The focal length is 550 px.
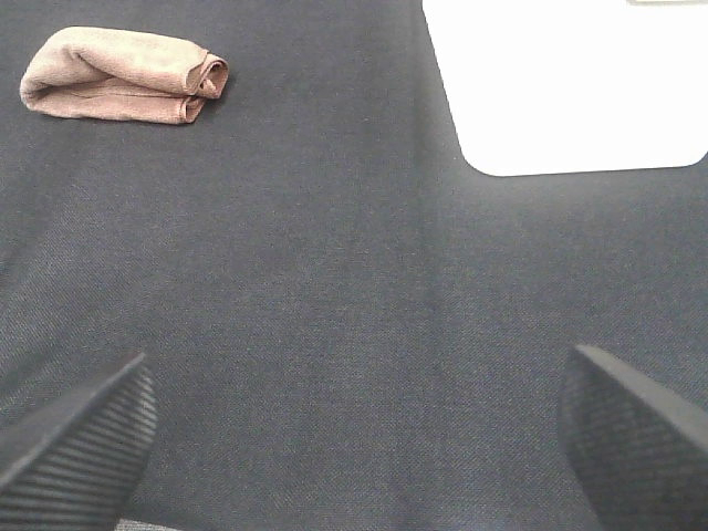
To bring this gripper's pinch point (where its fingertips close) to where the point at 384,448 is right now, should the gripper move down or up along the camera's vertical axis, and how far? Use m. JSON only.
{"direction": "down", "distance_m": 0.090}

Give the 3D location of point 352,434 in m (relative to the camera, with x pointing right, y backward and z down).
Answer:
(-0.001, -0.339, 0.115)

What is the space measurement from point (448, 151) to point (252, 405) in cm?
27.5

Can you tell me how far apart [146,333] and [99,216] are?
12.3cm

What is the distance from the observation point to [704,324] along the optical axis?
37.9cm

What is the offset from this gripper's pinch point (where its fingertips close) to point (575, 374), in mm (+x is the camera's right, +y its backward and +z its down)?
(45, 7, -5)

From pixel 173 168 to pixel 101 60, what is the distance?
111 mm

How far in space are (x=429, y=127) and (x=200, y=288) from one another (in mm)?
251

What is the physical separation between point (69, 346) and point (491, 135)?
1.215 ft

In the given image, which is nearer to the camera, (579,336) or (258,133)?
(579,336)

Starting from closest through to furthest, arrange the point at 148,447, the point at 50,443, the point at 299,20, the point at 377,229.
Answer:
the point at 50,443 → the point at 148,447 → the point at 377,229 → the point at 299,20

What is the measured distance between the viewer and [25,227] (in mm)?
440

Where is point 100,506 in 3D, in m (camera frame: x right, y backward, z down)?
(-0.044, -0.096, 0.045)

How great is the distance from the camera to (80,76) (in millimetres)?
501

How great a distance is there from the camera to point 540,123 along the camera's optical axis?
49.4cm

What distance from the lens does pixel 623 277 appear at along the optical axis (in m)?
0.403

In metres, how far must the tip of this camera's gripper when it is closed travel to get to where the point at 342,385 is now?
0.244

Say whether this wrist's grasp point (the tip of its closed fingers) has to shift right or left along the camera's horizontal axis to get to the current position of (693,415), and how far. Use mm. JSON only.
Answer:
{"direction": "right", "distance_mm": 53}

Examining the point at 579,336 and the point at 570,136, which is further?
the point at 570,136

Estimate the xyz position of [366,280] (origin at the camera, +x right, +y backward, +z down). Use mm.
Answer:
(9, -407, 25)

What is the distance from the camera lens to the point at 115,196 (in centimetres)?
46.0

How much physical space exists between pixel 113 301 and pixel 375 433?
8.19 inches

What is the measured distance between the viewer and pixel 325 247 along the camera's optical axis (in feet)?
1.398

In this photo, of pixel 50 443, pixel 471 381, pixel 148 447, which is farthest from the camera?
pixel 471 381

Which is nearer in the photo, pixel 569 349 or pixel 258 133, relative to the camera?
pixel 569 349

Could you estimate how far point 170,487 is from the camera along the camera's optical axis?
1.055 ft

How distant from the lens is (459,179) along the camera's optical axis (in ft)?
1.535
